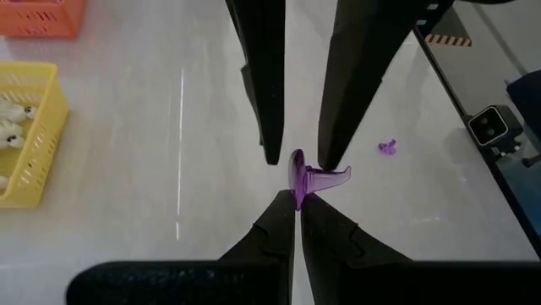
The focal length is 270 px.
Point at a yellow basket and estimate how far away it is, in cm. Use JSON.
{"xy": [29, 80], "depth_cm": 29.2}
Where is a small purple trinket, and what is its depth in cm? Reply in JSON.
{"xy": [385, 147], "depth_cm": 36.9}
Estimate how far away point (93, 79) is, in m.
0.352
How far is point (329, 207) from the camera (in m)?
0.090
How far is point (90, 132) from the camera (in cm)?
31.8
